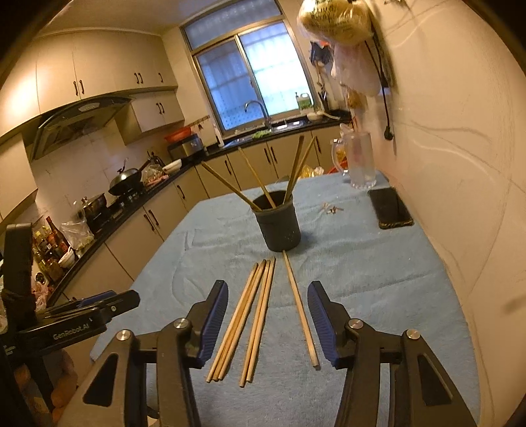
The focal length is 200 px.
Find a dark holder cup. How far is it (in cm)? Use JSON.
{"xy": [278, 223], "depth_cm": 36.0}
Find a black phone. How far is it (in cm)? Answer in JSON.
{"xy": [391, 211], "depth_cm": 37.2}
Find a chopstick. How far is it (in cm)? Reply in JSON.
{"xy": [311, 349], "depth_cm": 21.0}
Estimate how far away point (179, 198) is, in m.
1.492
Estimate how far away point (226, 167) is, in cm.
167.5
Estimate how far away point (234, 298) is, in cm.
32.9
